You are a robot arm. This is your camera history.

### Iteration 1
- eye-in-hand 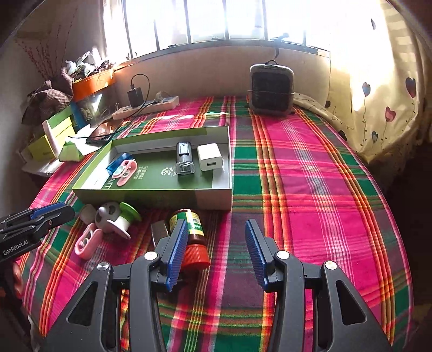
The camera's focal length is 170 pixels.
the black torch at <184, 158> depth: 231 mm

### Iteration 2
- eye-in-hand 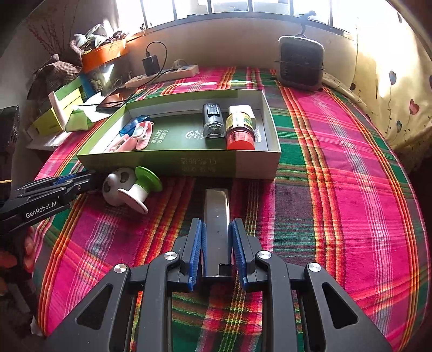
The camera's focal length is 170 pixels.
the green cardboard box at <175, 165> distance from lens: 152 mm
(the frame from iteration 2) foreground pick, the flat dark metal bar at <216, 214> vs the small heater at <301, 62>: the flat dark metal bar
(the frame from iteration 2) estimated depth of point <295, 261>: 104 mm
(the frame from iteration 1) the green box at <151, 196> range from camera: 178 mm
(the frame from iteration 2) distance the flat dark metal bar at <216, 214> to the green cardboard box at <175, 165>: 61 mm
